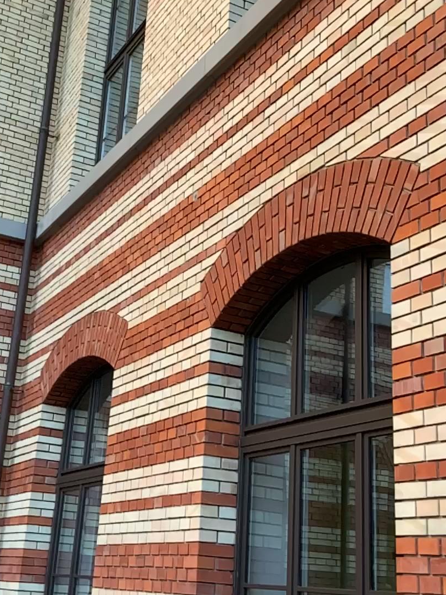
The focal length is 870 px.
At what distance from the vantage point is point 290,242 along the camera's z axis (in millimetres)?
4804

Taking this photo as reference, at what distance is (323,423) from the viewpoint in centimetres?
459

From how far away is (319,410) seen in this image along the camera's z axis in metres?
4.63

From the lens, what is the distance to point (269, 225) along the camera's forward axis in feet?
16.1

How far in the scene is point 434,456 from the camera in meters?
3.48

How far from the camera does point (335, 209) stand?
4.49 metres

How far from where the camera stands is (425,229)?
149 inches

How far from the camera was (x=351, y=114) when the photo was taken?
179 inches
